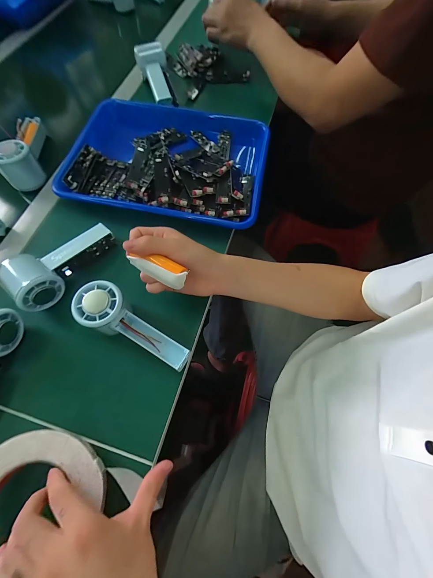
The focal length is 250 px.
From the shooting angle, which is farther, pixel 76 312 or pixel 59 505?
pixel 76 312

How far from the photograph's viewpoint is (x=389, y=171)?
59.0cm

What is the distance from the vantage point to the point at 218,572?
15.77 inches

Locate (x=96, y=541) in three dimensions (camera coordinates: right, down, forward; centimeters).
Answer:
(-9.4, 19.7, 19.6)

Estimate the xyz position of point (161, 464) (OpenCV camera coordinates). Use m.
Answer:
(-0.055, 0.176, 0.251)

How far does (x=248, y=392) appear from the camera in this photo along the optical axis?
2.597 ft

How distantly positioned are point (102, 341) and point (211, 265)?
191mm

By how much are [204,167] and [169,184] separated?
8.4 cm

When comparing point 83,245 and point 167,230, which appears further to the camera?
point 83,245

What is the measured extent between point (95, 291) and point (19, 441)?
0.17m

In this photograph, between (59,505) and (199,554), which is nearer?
(59,505)

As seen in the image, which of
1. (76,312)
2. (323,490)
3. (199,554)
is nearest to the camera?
(76,312)

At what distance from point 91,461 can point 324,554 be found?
0.30m

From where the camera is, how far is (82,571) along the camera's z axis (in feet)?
0.61

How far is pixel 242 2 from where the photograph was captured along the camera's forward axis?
0.48 m

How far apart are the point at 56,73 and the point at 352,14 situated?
1.15 meters

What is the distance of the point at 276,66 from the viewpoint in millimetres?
512

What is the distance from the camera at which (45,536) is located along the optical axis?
0.20 meters

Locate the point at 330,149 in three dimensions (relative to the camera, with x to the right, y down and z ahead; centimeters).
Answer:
(25.0, -30.5, 54.9)

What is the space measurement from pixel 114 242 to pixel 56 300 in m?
0.12

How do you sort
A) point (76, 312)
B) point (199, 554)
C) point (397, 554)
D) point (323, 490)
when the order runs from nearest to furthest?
point (397, 554)
point (76, 312)
point (323, 490)
point (199, 554)

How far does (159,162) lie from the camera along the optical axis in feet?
1.34

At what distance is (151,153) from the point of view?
0.44 meters
